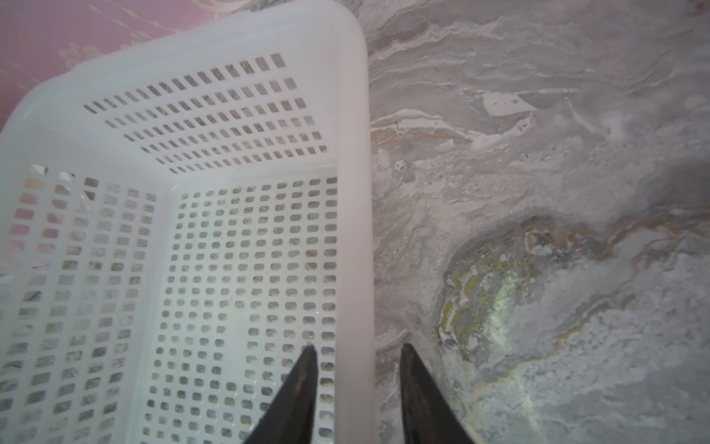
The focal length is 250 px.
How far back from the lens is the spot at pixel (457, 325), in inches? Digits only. 6.6
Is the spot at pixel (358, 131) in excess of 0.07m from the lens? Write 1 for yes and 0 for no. 1
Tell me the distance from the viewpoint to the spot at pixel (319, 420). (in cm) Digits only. 16.9
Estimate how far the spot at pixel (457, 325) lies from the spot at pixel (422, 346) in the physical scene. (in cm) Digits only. 2.7
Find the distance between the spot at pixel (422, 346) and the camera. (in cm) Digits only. 17.0
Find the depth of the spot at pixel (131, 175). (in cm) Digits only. 20.2
